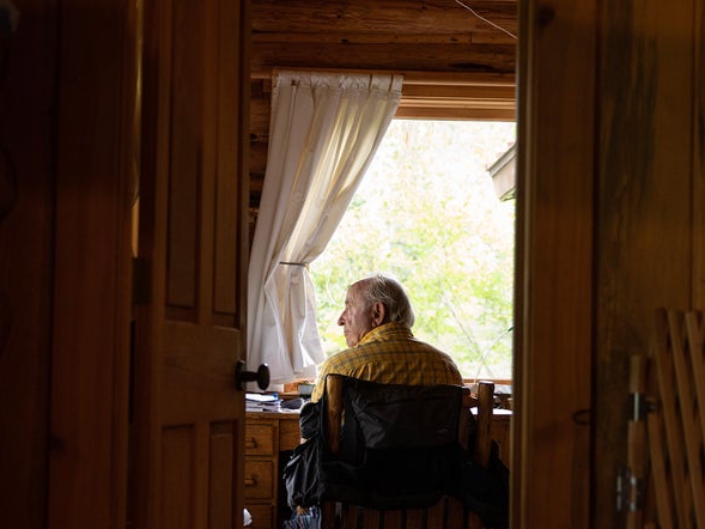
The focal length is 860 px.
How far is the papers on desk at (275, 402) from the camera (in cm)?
372.3
